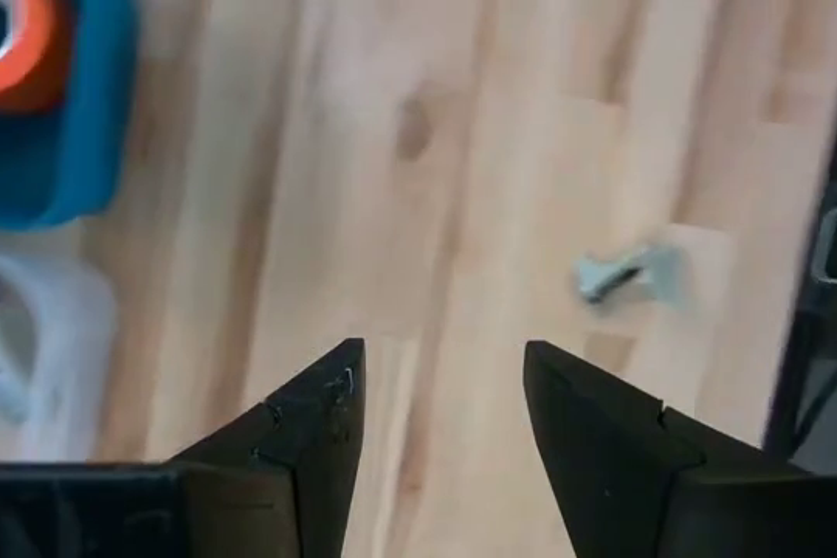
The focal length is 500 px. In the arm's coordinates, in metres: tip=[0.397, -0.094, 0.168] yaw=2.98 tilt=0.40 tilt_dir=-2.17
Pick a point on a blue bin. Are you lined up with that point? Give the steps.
Blue bin: pixel (19, 171)
Spot straight below the gripper: (367, 322)
Offset right in the image ~ -0.166 m
Offset up in the image ~ 0.073 m
Image right, in the arm's axes = (cos(yaw), sin(yaw)) = (cos(2.98), sin(2.98)) = (-0.987, 0.161)
Image up, in the arm's axes = (-sin(yaw), cos(yaw)) = (-0.161, -0.987)
Move = offset right * image right + offset up * image up = -0.166 * (-0.987, 0.161) + 0.073 * (-0.161, -0.987) = (0.152, -0.099) m
Target = tip + move = (0.397, -0.094) + (0.152, -0.099) = (0.549, -0.193) m
Distance to move = sqrt(0.152**2 + (-0.099)**2) = 0.181 m
Lined up (within 0.02 m)? 0.181 >= 0.02, so no
